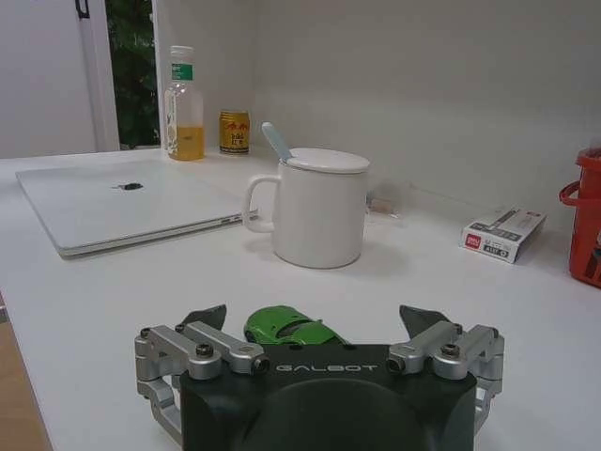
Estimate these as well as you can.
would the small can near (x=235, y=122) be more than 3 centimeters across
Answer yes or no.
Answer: yes
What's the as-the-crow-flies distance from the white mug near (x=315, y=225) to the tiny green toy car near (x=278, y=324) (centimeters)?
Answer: 11.9
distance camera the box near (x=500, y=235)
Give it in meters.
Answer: 0.391
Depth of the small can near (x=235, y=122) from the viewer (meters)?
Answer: 0.757
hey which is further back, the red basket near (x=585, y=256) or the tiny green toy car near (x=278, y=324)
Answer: red basket
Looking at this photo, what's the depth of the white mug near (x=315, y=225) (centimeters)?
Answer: 32.6
